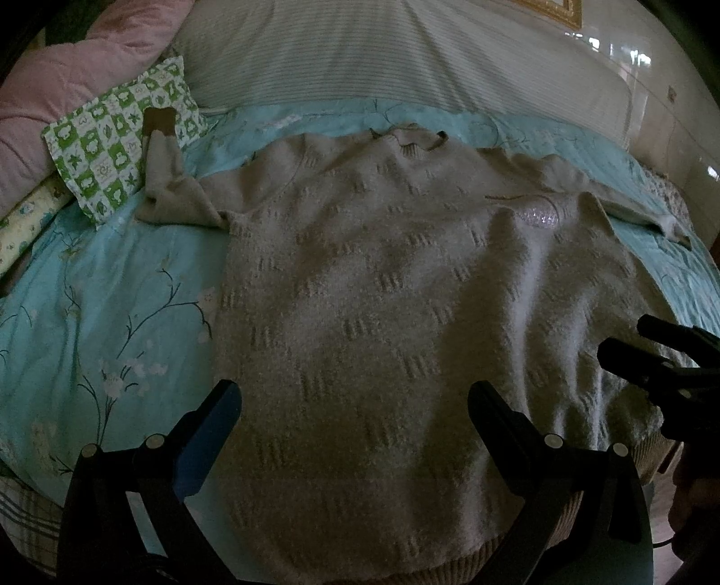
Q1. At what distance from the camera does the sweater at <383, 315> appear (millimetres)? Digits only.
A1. 195

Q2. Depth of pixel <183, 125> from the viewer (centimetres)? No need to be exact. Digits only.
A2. 38

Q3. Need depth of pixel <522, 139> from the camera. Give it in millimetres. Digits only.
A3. 432

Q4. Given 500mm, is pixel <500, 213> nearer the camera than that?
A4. Yes.

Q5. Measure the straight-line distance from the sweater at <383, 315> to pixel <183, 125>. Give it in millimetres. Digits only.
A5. 530

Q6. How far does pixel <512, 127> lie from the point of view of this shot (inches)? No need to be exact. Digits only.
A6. 18

